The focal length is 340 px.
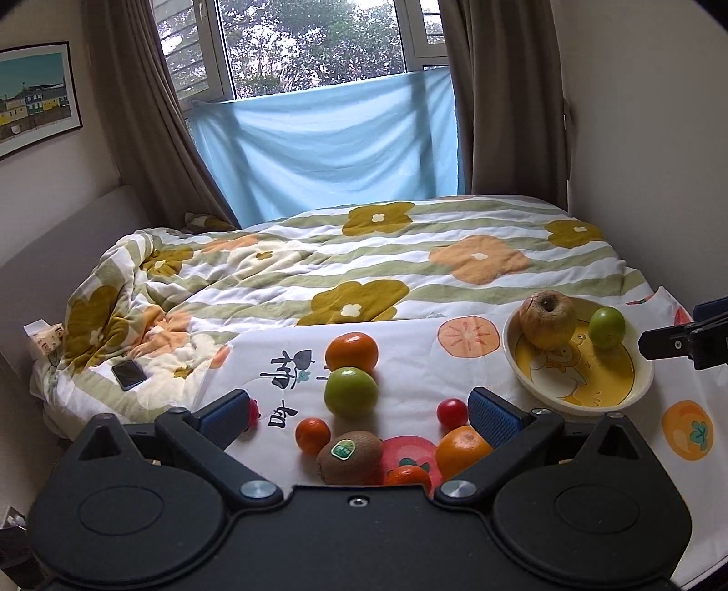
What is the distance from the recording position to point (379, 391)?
0.387 m

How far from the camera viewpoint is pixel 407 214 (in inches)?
48.96

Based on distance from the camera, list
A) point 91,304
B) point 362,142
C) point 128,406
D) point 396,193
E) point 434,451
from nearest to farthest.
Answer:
1. point 434,451
2. point 128,406
3. point 91,304
4. point 362,142
5. point 396,193

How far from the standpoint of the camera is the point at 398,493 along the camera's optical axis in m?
0.062

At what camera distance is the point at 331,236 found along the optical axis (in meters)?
1.247

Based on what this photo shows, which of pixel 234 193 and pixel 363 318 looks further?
pixel 234 193

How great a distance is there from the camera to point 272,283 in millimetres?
1043

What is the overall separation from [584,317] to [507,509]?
452 mm

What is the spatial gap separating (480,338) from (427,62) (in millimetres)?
1510

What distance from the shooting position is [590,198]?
3.762ft

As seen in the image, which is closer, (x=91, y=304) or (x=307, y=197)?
(x=91, y=304)

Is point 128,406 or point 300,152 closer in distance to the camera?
point 128,406

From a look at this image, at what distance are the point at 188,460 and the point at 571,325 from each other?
39.4cm

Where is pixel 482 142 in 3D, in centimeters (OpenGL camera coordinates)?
(55.6, 77.6, -131.2)

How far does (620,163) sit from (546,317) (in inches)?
42.00

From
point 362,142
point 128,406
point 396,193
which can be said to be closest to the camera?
point 128,406

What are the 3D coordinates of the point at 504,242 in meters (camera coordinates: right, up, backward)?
(0.471, 0.235, -1.003)

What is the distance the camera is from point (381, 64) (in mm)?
1306

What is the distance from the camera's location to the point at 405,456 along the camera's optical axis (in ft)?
1.018

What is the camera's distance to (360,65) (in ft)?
4.295

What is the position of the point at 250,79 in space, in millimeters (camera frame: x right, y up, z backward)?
(-543, 1182, -1337)

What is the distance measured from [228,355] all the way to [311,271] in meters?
0.626

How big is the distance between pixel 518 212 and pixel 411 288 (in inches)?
25.06
